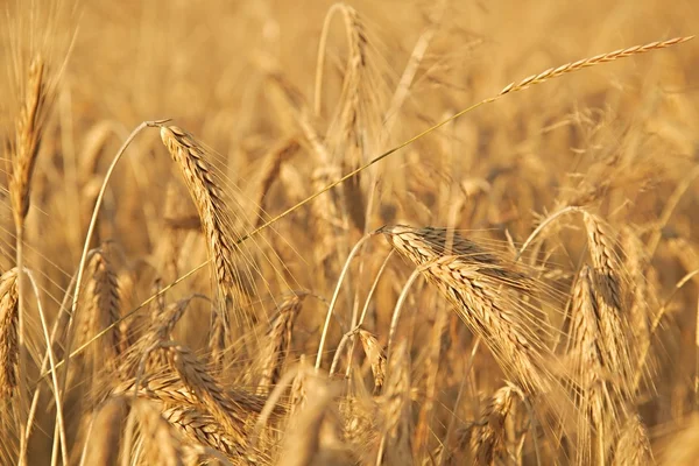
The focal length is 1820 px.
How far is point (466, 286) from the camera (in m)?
0.859
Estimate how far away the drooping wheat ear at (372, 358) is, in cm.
88.4
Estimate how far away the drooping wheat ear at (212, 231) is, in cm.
86.5
